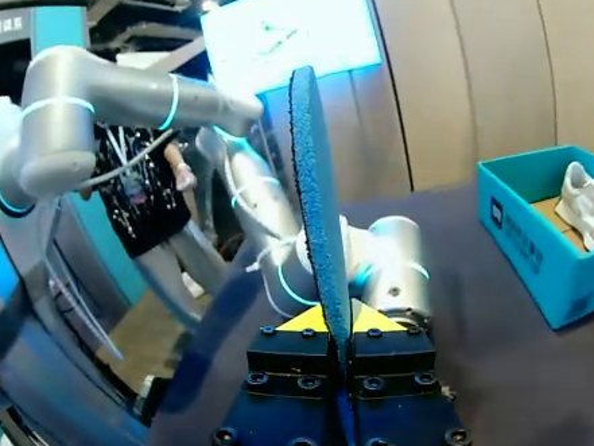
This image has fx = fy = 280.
### What is the depth value of the spot at [412, 434]? Answer in a sentence.
Relative to the camera, the spot at [412, 434] sits at a depth of 5.0 cm.

### From where this photo was taken, how far away is the spot at [375, 305]? Answer in a sentence.
Seen from the camera, the spot at [375, 305] lies at a depth of 33.8 cm.

### is the spot at [361, 170] nearer to camera compared to the spot at [259, 251]
True or false?
False.

### How do the spot at [268, 37] and the spot at [402, 270] compare, which is closer to the camera? Answer in a sentence.
In the depth comparison of the spot at [268, 37] and the spot at [402, 270], the closer one is the spot at [402, 270].

### Need depth of the spot at [105, 142] from the camera. Answer in a sentence.
The distance from the camera to the spot at [105, 142] is 84.0 cm.

### Straight-line distance, the spot at [259, 251] to the spot at [412, 434]? Answer in a sentence.
Measured in 3D, the distance from the spot at [259, 251] to the spot at [412, 434] is 43.6 cm.

### What's the distance between the spot at [375, 305] and the spot at [402, 270]? Answer in a sentence.
Measured point to point, the spot at [375, 305] and the spot at [402, 270] are 6.3 cm apart.

